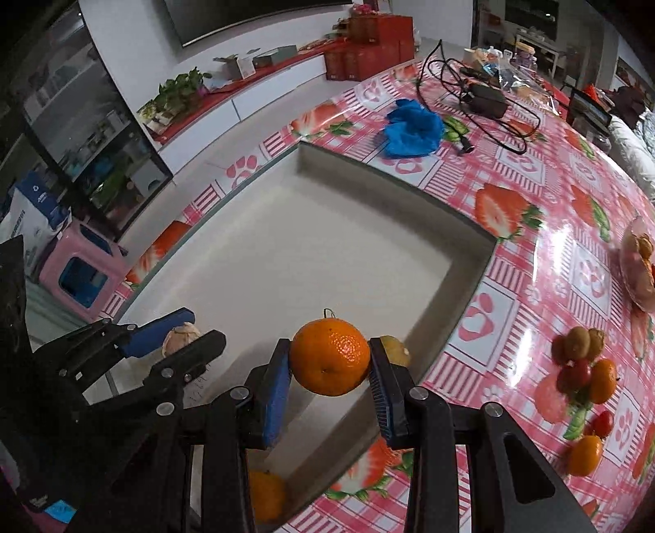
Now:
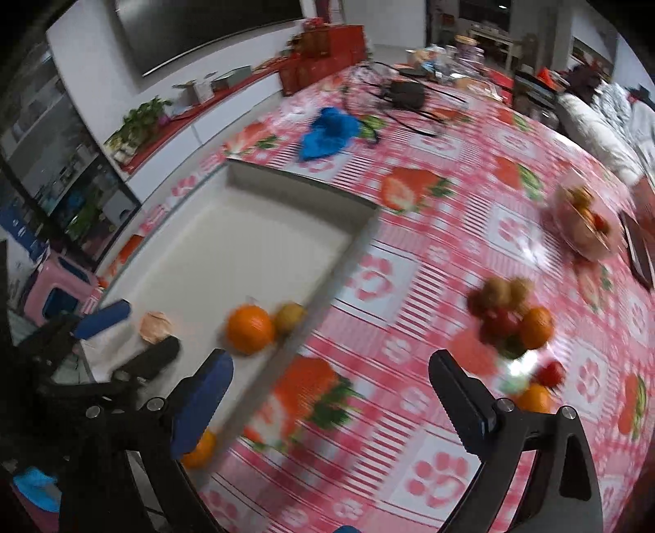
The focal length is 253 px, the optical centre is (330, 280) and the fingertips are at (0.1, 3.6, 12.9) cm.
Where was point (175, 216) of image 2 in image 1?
[231, 202]
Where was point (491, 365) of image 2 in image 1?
[562, 413]
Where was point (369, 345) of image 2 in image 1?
[469, 392]
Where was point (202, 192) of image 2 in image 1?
[266, 177]
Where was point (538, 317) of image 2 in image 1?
[609, 372]
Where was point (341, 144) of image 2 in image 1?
[431, 146]
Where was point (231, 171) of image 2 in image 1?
[301, 156]
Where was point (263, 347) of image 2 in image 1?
[354, 386]
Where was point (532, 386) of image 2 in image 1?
[588, 434]
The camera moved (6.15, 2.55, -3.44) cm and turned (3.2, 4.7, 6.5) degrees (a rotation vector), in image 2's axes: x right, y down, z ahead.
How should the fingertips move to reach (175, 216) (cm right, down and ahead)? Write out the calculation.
Match in image 1: (231, 202)
Lens distortion: too large to triangulate
Depth by eye ≈ 24.3 cm
Right of the camera ≈ -17.7 cm
Down from the camera ≈ -7.3 cm
From the fingertips = (right, down, depth) - fingertips = (-17.7, -7.3, 24.3) - (0.1, 3.6, 12.9) = (-17.8, -10.9, 11.4) cm
Between the fingers? no
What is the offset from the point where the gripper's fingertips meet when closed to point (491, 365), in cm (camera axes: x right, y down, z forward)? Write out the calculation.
Match in image 1: (562, 413)
Lens distortion: too large to triangulate
Depth by eye ≈ 16.0 cm
Right of the camera ≈ 12.6 cm
Down from the camera ≈ 6.6 cm
From the fingertips = (right, down, depth) - fingertips = (12.6, 6.6, 16.0) - (0.1, 3.6, 12.9) = (12.5, 3.0, 3.1) cm
Between the fingers? no
